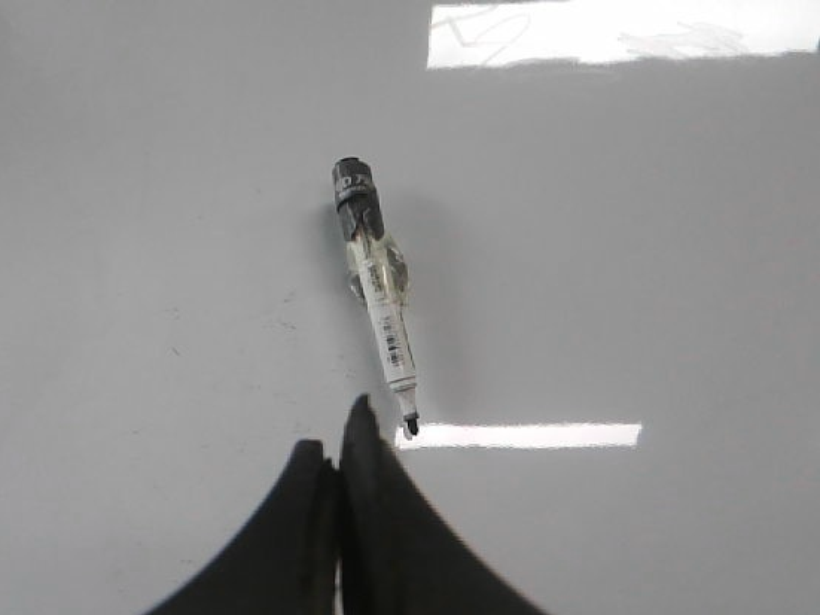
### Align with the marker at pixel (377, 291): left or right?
right

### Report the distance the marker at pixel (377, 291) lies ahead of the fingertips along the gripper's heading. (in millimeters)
229 millimeters

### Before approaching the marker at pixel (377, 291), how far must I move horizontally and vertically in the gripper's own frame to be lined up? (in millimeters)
19 millimeters to the right, 33 millimeters down

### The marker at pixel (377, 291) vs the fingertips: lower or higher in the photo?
higher

